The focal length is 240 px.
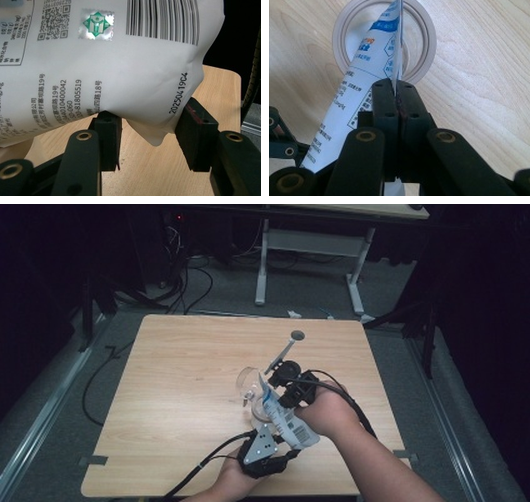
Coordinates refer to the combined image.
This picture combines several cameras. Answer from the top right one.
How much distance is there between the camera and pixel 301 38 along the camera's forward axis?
0.249m

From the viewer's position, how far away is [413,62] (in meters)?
0.185

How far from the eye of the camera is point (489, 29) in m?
0.288

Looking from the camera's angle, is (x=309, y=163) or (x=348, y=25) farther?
(x=348, y=25)

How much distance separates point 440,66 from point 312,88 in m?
0.149

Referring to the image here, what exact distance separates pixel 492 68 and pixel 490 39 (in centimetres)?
3.5

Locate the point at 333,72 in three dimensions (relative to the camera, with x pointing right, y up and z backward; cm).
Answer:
(-7.5, 2.8, -25.8)

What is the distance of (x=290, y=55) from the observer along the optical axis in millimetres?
248

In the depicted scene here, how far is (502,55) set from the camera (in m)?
0.293

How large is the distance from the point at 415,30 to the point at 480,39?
0.133m

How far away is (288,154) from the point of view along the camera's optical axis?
0.126 m

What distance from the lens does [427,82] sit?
0.279 metres

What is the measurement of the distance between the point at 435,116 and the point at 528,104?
4.56 inches

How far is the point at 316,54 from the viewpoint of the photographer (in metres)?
0.253

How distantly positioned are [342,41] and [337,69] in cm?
9.3

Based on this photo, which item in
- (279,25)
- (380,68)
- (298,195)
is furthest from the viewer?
(279,25)

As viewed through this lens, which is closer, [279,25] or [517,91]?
[279,25]

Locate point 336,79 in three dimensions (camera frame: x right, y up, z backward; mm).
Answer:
(-71, 21, -259)

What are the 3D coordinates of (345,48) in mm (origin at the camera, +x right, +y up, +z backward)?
(-41, 38, -173)

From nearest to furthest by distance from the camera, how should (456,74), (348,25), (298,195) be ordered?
(298,195)
(348,25)
(456,74)

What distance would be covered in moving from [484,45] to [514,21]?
47 millimetres

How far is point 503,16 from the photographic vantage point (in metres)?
0.291

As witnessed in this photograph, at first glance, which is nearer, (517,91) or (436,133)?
(436,133)
